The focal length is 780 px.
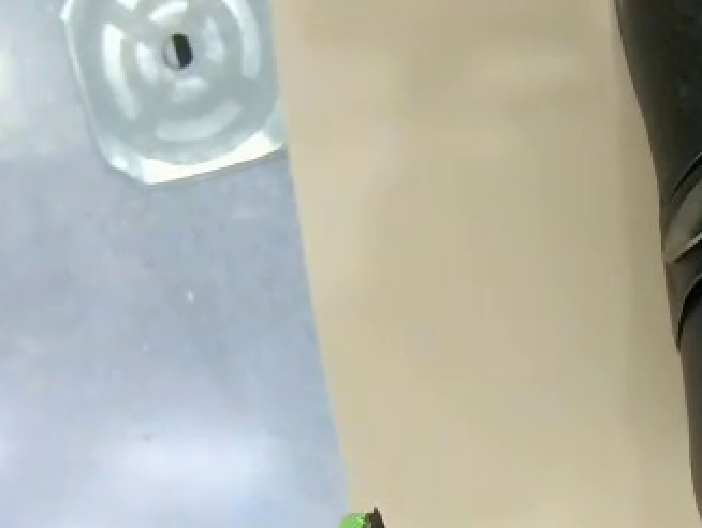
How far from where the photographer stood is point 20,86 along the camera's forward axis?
1292 millimetres

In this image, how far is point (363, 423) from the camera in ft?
0.88

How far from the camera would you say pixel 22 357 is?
151.8cm

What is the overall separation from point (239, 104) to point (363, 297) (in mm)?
556

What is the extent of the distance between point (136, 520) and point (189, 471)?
23.1 cm

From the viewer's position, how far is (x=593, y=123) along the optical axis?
21.4cm

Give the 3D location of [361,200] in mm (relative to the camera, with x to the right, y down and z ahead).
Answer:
(3, -19, 240)

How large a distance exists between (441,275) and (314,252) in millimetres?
41

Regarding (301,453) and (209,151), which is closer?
(209,151)

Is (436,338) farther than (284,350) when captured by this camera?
No

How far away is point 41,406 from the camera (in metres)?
1.55

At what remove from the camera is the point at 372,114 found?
230 mm

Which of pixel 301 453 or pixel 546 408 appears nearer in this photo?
pixel 546 408

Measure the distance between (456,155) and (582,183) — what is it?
38 millimetres

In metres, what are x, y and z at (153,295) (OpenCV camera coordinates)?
(-0.356, 0.053, 1.371)

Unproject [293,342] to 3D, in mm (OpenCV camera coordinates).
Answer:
(-100, 133, 1327)

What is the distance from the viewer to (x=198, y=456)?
1.48 meters

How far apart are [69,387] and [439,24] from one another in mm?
1462

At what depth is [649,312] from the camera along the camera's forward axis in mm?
228

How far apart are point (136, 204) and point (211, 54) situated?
0.61 metres

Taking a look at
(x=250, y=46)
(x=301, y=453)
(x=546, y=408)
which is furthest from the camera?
(x=301, y=453)

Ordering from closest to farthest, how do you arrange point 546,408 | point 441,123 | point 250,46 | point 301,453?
point 441,123
point 546,408
point 250,46
point 301,453

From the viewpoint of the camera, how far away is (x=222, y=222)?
1282mm
